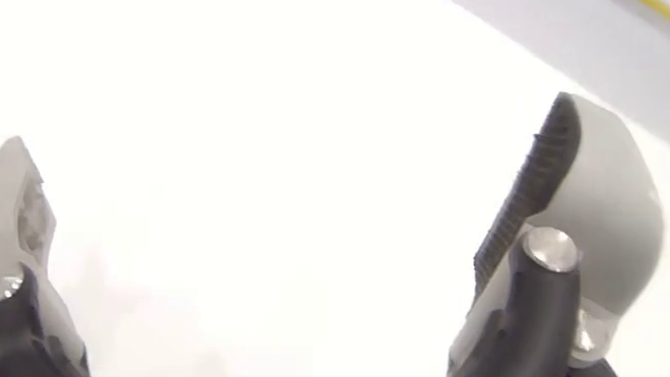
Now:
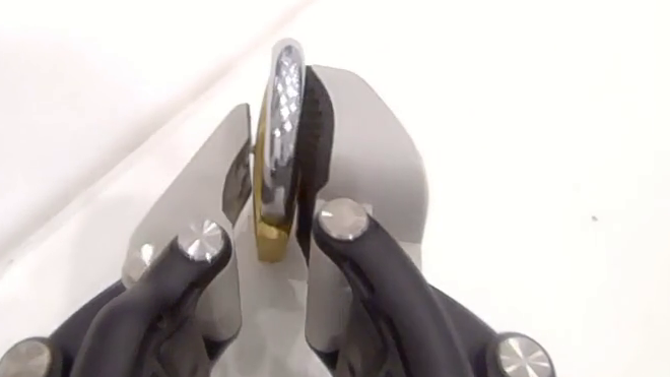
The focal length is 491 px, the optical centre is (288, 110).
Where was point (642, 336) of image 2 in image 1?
[58, 217]
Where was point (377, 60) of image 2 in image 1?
out of view
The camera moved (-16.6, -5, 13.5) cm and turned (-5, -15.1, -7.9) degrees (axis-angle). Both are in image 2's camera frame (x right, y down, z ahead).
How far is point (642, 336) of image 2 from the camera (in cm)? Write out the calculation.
In image 1: (58, 217)
Lens distortion: too large to triangulate
Depth by eye: about 14.7 cm
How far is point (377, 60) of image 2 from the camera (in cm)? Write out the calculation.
In image 1: out of view, so can't triangulate
Depth by eye: about 17.5 cm
